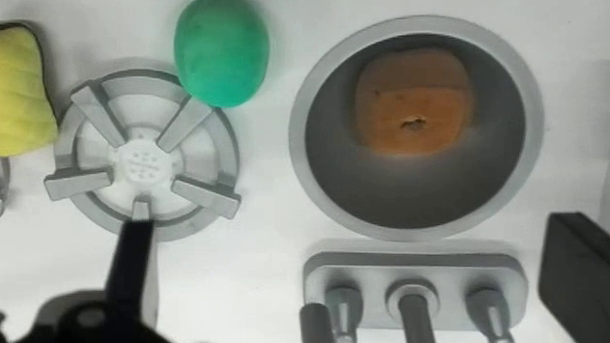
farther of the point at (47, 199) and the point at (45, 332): the point at (47, 199)
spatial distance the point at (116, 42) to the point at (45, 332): 373 millimeters
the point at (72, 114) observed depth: 478 millimeters
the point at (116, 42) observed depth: 462 millimeters
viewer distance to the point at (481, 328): 508 millimeters
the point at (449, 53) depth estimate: 464 millimeters
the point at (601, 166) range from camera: 490 millimeters
